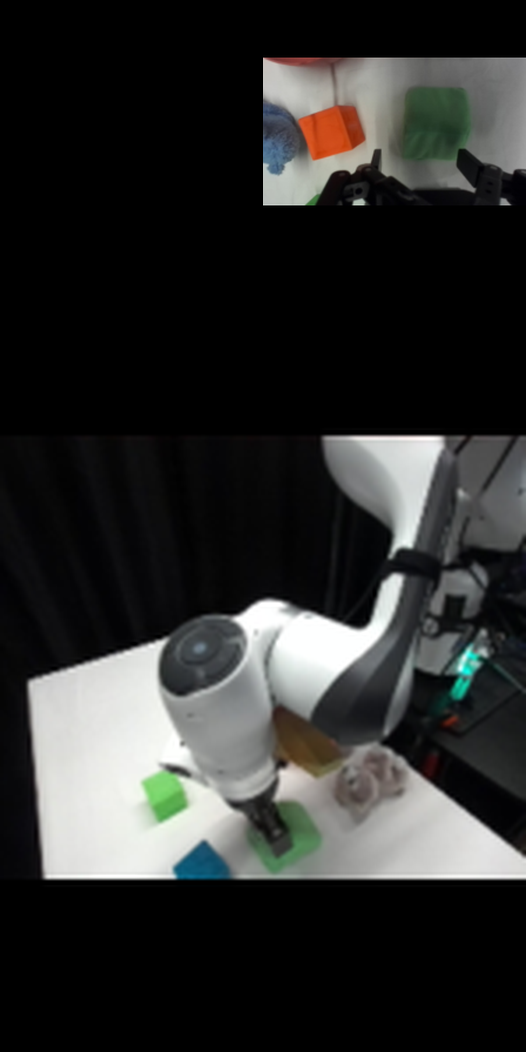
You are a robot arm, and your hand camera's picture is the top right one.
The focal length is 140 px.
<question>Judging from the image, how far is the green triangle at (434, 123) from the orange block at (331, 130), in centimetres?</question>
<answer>Approximately 12.1 cm.</answer>
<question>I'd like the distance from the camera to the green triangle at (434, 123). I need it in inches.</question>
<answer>Approximately 6.1 in.</answer>
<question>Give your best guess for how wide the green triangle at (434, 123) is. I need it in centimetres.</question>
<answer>Approximately 7.0 cm.</answer>
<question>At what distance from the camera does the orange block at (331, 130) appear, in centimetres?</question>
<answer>Approximately 17.1 cm.</answer>
